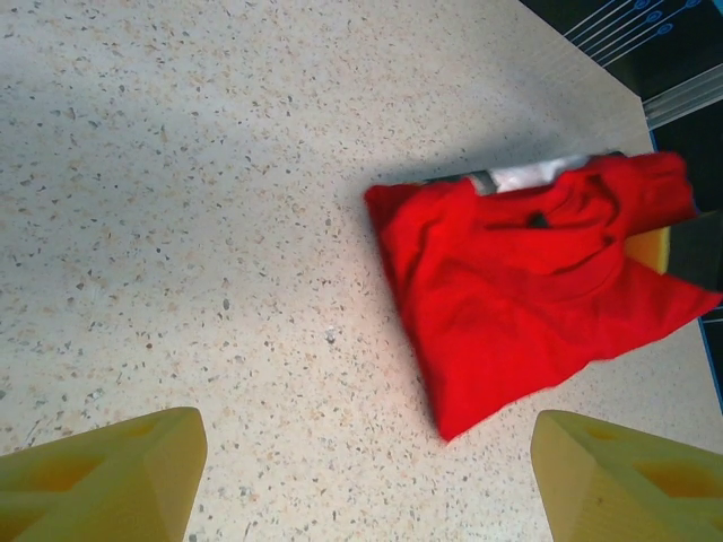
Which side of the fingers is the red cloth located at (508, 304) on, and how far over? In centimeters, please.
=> Should be 9.4 centimetres right.
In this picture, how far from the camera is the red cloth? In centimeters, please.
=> About 29.5 centimetres from the camera.
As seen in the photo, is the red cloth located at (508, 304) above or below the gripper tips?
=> In the photo, the red cloth located at (508, 304) is above the gripper tips.
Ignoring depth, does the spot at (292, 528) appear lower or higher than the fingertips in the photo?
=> In the photo, the spot at (292, 528) appears lower than the fingertips.
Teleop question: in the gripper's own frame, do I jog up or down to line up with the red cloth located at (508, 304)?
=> It's down.
